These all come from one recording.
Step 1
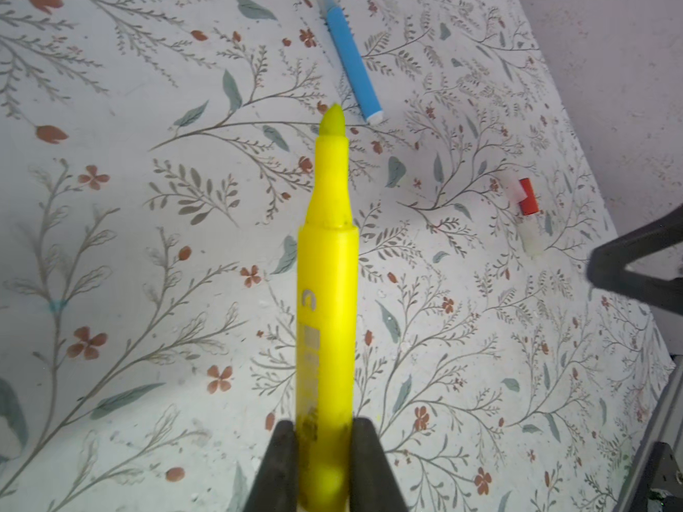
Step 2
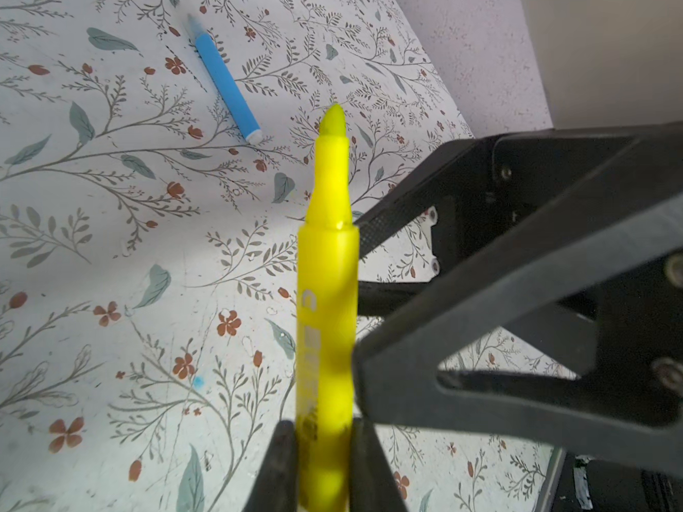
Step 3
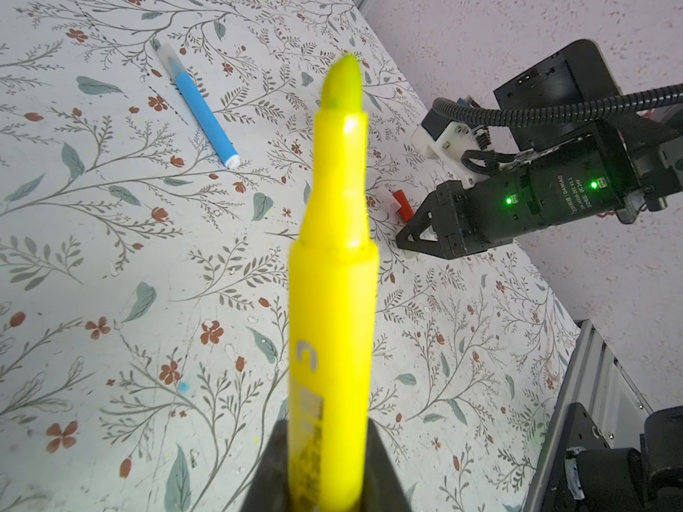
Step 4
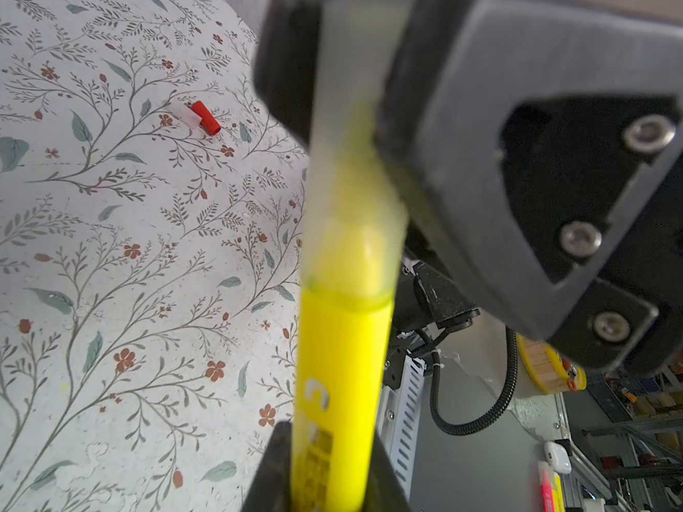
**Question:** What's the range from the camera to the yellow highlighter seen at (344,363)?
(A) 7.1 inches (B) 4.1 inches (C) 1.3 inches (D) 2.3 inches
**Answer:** D

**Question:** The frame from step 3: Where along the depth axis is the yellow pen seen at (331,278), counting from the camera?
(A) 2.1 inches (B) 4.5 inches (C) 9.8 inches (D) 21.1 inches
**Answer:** A

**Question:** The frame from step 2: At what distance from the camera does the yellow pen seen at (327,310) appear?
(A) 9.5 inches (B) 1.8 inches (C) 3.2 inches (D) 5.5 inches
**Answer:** C

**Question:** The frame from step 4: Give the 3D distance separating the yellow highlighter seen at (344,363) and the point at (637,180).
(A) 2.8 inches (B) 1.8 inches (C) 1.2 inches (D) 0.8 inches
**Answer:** A

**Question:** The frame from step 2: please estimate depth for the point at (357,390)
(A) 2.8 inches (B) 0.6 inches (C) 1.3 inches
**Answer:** A

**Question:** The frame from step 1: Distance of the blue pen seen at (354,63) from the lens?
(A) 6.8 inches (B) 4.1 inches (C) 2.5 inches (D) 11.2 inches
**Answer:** D

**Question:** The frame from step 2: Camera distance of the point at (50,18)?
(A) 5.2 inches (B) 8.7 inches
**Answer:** B

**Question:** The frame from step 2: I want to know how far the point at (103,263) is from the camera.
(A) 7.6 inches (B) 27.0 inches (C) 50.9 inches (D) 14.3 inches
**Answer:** A

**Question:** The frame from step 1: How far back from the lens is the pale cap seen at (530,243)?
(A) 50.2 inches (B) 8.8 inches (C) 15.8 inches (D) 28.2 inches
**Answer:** C

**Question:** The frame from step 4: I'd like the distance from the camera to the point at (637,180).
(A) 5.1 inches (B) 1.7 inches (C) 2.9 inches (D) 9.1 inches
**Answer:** C

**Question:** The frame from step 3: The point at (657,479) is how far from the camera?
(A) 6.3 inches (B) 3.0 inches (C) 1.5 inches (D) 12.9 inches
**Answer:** D

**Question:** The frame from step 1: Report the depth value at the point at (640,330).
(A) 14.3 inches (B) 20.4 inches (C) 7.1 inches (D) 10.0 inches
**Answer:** B

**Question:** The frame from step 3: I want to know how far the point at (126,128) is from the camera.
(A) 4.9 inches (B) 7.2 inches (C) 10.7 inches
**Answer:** C

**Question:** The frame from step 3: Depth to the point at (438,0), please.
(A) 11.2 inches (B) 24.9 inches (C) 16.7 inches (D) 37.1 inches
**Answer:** B

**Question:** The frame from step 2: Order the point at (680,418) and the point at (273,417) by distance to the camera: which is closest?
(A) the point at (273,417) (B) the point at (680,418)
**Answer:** B

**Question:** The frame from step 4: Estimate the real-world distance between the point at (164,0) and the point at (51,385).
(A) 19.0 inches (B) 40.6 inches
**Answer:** A

